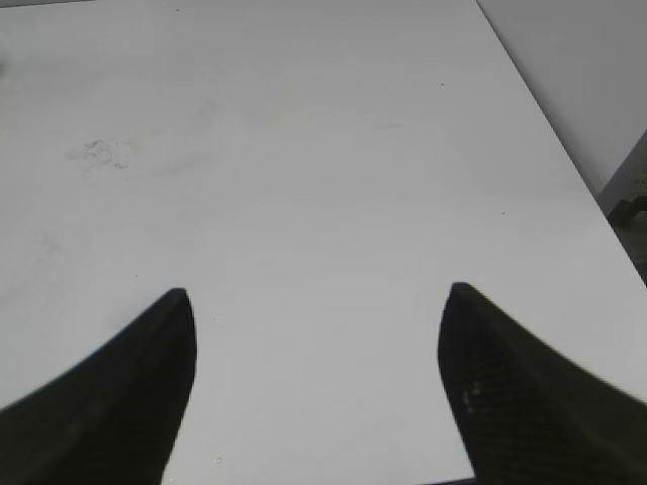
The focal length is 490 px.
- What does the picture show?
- Two dark gripper fingers reach in over a plain white surface with a few faint smudges and nothing on it.
- what's the real distance the surface at x=74, y=437 to the bare white table at x=324, y=152
Tell me briefly.
- approx 40.9 cm
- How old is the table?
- Can't tell from a photo.
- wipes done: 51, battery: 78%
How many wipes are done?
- 51 wipes are done.
- Tell me the distance from the viewpoint to the bare white table at x=324, y=152. Tell me briefly.
- I'd say 46.0 cm.
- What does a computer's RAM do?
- It holds the data and programs the computer is using at the moment.
- what depth is the surface at x=265, y=427 at
Tell me briefly.
- It's roughly 31.6 cm from the lens.
- Find the depth of the surface at x=126, y=183. Tell me briefly.
- Looks like 43.5 cm.
